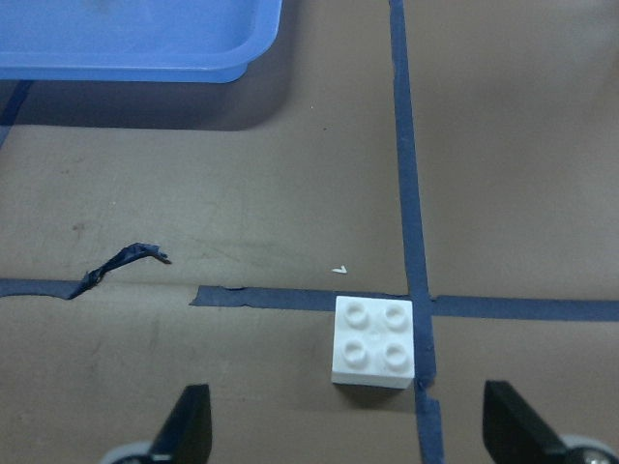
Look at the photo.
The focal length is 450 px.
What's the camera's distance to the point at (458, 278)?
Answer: 21.3 cm.
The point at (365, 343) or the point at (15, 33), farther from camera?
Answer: The point at (15, 33).
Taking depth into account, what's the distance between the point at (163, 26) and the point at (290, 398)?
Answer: 26.3 cm.
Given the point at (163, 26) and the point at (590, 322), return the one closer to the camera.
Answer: The point at (590, 322).
